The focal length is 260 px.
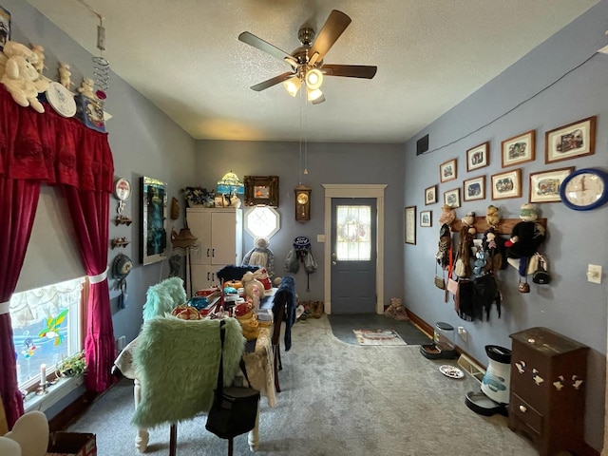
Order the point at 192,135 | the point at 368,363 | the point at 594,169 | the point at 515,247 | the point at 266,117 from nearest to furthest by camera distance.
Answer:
the point at 594,169 < the point at 515,247 < the point at 368,363 < the point at 266,117 < the point at 192,135

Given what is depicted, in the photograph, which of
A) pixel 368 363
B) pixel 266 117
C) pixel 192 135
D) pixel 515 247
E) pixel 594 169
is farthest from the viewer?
pixel 192 135

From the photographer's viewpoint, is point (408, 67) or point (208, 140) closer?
point (408, 67)

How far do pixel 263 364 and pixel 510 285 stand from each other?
210 cm

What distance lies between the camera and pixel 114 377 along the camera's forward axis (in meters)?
2.15

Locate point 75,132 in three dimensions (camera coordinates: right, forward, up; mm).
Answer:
(-1598, 1802, 668)

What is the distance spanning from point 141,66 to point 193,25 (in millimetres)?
785

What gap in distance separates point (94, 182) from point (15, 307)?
923 millimetres

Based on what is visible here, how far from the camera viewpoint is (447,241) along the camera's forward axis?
2.92 metres

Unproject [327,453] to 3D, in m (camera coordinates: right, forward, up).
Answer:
(0.15, 1.64, -1.44)

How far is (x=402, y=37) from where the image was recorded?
5.99ft

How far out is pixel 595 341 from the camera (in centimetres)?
156

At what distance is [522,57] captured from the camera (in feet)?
6.72

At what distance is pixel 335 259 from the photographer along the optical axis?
4.26 meters

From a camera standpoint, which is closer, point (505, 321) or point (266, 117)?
point (505, 321)

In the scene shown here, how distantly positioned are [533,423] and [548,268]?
1017mm

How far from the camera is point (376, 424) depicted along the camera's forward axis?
1.89 m

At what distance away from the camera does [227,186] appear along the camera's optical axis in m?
3.45

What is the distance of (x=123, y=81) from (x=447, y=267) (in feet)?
12.5

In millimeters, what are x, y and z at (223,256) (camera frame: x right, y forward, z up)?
(-1143, 3668, -399)

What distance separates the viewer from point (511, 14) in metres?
1.62

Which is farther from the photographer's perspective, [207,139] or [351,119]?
[207,139]

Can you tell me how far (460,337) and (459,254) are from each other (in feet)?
3.08
